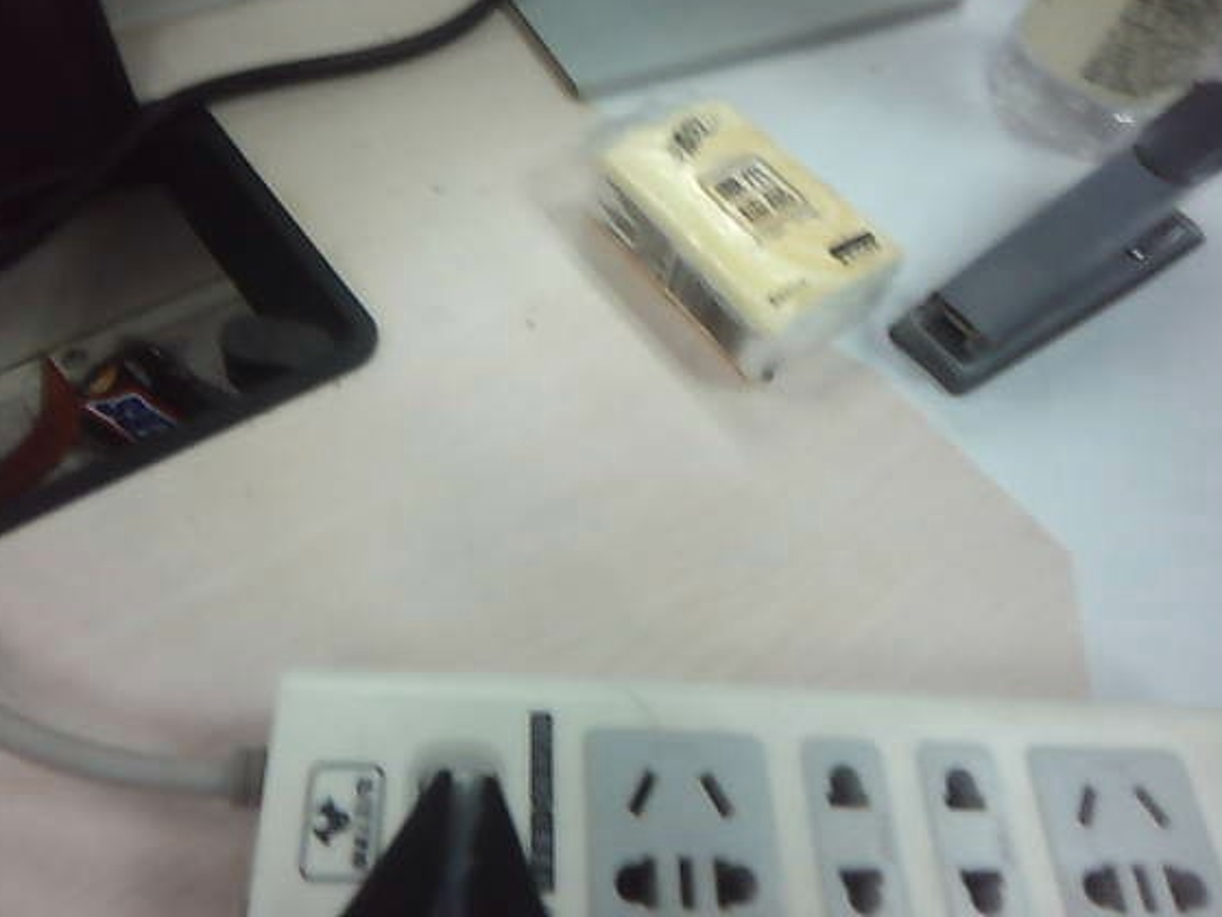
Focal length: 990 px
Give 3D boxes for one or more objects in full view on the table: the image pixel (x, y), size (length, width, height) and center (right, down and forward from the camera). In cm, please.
1. yellow tissue pack: [773, 263]; [7.9, 5.1, 3.0]; [3.5, -6.2, 28.6] cm

